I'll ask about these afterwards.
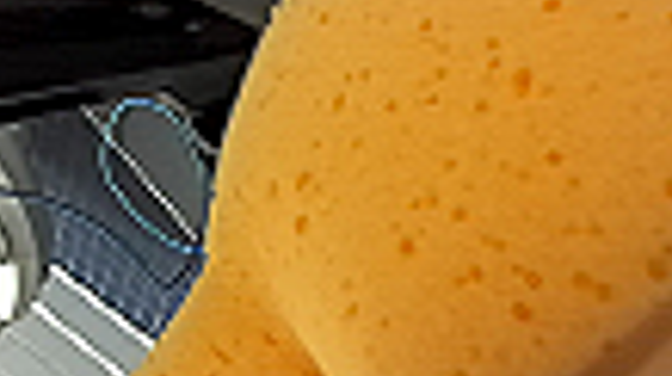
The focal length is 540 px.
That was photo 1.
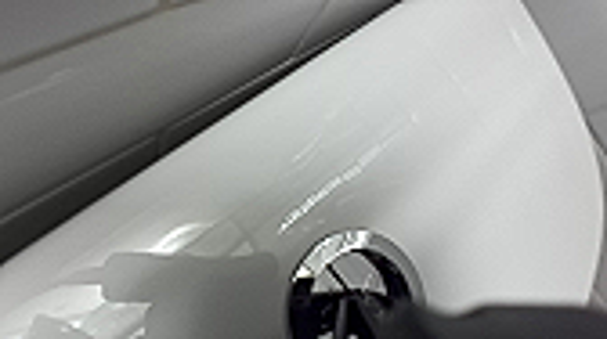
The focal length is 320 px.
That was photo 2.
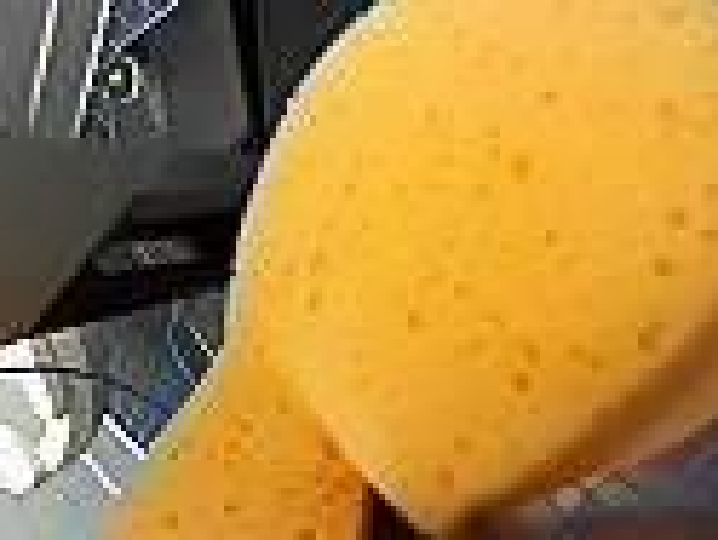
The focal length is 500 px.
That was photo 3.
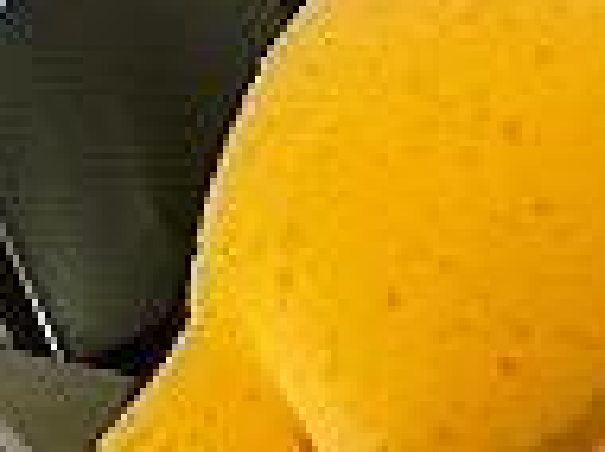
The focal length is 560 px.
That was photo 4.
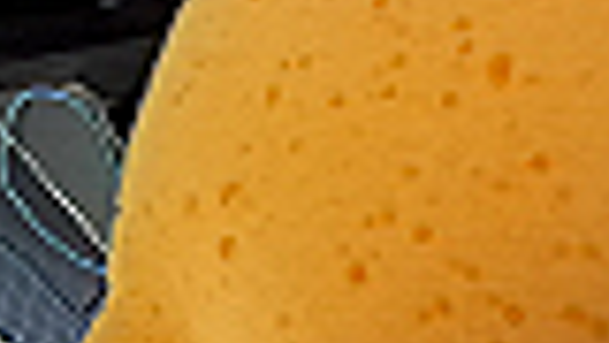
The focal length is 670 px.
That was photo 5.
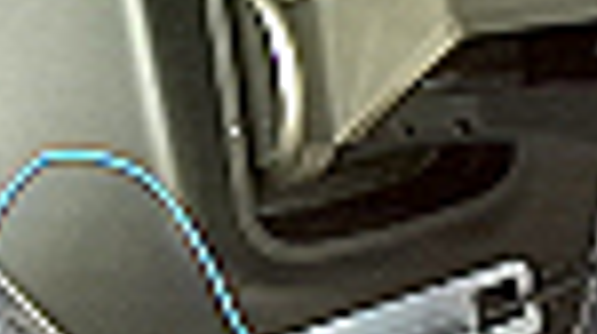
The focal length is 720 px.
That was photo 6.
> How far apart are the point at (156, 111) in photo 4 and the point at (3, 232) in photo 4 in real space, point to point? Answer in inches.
8.7 in.
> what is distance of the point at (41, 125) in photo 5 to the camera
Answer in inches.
23.3 in.
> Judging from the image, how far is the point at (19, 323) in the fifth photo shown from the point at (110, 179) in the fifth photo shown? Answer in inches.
28.2 in.
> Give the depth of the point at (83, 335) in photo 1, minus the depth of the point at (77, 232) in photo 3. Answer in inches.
40.9 in.
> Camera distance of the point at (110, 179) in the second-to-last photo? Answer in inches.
22.9 in.
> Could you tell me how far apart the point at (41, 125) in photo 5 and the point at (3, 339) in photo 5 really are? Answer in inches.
30.0 in.
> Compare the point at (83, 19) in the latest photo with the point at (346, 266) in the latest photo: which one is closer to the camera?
The point at (83, 19) in the latest photo.
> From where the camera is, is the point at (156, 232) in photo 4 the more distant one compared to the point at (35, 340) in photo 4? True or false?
False.
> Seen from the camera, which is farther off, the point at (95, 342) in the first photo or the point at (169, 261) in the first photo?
The point at (95, 342) in the first photo.
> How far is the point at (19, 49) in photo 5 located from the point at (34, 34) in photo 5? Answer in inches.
0.6 in.
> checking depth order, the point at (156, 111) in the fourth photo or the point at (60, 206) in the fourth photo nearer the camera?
The point at (156, 111) in the fourth photo.
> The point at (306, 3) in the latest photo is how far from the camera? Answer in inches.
12.9 in.
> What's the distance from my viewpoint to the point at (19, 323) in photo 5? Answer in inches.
45.2 in.
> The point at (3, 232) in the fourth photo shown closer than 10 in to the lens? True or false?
False.
